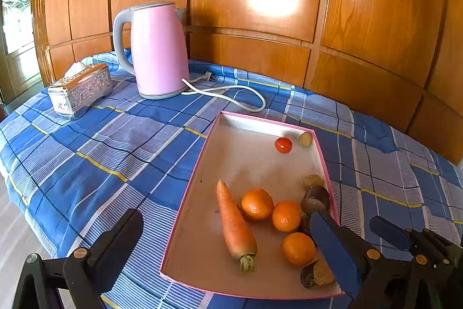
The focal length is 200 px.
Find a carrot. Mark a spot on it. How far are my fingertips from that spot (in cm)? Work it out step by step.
Where the fingertips would meet: at (225, 203), depth ~ 13.1 cm
Carrot: at (241, 243), depth ~ 18.4 cm
Forward = object depth - fingertip depth = 18.4 - 13.1 = 5.3 cm
Right of the fingertips ~ 1.5 cm
Down from the fingertips ~ 5.7 cm
Straight-line distance = sqrt(forward**2 + right**2 + down**2) = sqrt(5.3**2 + 1.5**2 + 5.7**2) = 7.9 cm
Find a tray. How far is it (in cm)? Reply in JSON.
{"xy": [239, 154], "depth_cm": 33.0}
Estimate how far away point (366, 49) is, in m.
0.39
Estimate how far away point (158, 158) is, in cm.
31.1
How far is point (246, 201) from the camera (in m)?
0.23
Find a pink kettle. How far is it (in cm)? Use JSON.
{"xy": [158, 43], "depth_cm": 39.1}
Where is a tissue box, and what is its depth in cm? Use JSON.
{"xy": [71, 94], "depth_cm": 37.0}
